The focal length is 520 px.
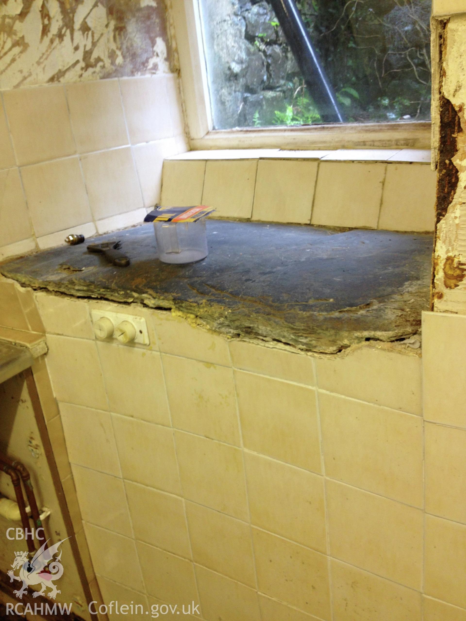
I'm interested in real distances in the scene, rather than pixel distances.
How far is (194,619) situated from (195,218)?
1.08 m

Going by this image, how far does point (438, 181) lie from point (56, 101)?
44.3 inches

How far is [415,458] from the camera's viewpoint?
0.91 m

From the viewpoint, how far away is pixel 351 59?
1.46 metres

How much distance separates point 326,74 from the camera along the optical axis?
4.99 feet

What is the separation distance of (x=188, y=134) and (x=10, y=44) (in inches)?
26.1

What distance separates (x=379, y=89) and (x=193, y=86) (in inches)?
25.0

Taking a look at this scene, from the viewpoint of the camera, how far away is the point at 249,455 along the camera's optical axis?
1.13 meters

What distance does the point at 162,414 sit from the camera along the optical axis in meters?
1.24

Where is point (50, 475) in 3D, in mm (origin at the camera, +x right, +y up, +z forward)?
(-506, -458, 1442)

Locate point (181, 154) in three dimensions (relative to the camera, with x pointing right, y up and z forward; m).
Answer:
(-0.18, 0.54, 1.82)

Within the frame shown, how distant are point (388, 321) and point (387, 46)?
2.96ft

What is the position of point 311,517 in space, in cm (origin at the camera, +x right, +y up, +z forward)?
(16, -43, 109)

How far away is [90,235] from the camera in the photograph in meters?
1.59

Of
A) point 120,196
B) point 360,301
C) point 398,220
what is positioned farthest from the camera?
point 120,196

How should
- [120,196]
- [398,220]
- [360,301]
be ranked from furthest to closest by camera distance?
[120,196] → [398,220] → [360,301]

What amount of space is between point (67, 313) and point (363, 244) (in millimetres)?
751

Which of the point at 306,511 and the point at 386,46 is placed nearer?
the point at 306,511

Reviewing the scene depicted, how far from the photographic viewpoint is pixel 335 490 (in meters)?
1.03

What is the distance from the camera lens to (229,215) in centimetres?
164

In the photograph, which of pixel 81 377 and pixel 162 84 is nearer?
pixel 81 377

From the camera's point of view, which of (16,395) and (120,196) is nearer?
(16,395)

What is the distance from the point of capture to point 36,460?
1447 mm
